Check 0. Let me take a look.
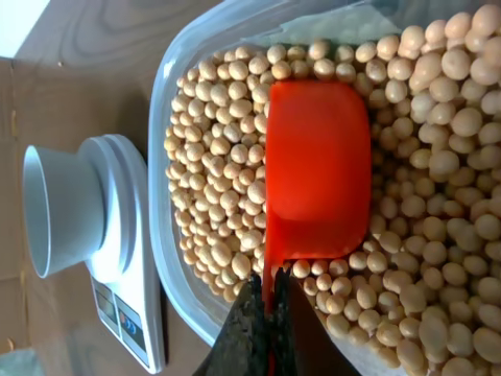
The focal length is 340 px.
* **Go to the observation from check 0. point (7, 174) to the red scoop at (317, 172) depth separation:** 33.5 inches
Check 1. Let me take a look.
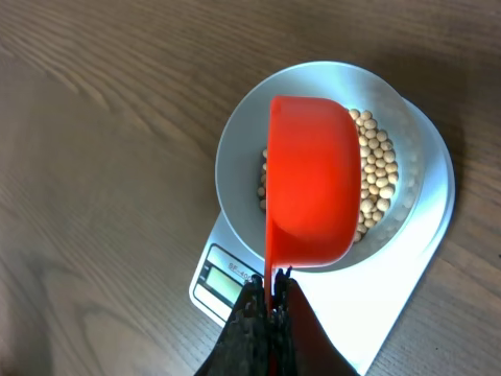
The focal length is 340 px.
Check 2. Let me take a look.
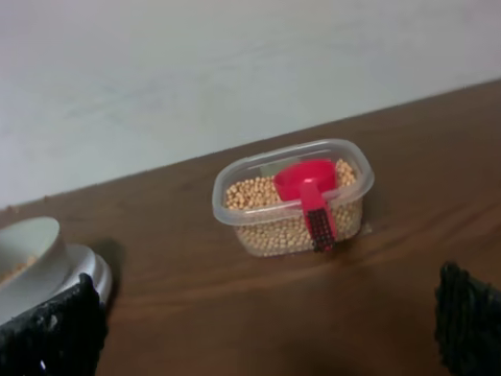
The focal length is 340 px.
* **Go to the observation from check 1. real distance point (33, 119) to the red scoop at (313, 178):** 18.7 inches
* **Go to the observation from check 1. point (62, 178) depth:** 16.2 inches
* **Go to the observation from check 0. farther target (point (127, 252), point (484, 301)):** point (127, 252)
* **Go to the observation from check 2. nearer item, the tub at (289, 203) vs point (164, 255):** the tub at (289, 203)
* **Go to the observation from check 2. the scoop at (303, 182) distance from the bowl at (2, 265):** 13.4 inches
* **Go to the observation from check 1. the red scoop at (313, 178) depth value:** 3.5 inches
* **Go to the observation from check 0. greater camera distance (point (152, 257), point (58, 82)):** point (58, 82)
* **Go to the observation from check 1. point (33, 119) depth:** 17.6 inches
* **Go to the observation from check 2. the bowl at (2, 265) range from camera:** 14.9 inches
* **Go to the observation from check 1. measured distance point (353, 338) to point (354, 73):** 6.8 inches
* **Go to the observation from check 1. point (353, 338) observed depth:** 9.0 inches
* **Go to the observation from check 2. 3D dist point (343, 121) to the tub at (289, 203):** 13.6 inches
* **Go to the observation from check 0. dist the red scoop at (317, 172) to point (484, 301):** 2.0 inches
